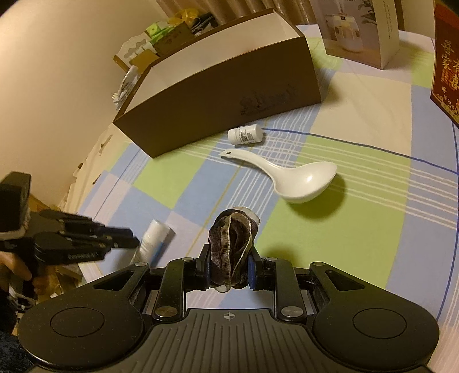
the small white bottle seen at (245, 134) distance from viewpoint ... 293 mm
farther object (the white spoon seen at (290, 178) | the checked tablecloth seen at (359, 229)) ... The white spoon
closer: the dark scrunchie seen at (232, 252) or the brown box seen at (218, 94) ... The dark scrunchie
